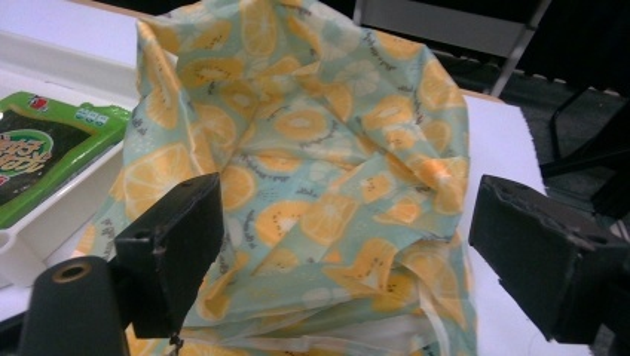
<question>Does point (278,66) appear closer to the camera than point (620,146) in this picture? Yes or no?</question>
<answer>Yes</answer>
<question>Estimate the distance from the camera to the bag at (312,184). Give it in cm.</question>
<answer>About 26.0 cm</answer>
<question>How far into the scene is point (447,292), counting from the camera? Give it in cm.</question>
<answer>About 18.3 cm</answer>
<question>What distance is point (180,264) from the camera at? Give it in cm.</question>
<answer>About 7.0 cm</answer>
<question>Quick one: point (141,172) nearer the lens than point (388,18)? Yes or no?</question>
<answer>Yes</answer>
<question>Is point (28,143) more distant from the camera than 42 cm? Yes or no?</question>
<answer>No</answer>
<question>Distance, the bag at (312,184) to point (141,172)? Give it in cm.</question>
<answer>About 13.0 cm</answer>
